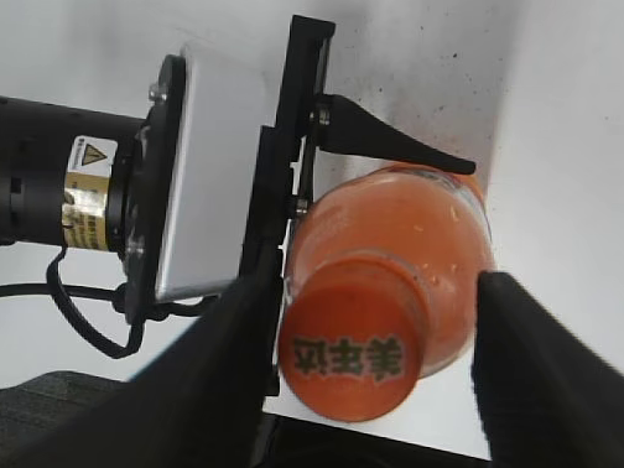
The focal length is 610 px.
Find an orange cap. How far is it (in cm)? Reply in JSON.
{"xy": [353, 332], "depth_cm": 13.7}
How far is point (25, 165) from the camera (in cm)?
25.4
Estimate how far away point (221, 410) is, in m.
0.09
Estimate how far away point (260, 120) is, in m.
0.21
